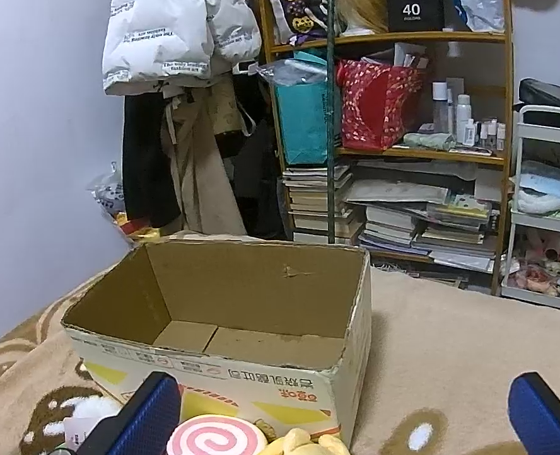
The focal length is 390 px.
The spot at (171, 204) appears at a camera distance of 1255 millimeters.
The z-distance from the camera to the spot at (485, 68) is 996 millimeters.
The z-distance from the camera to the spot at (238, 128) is 1247 millimeters.
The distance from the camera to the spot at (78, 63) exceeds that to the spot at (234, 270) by 779 millimeters.
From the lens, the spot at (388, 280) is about 483 millimeters away.
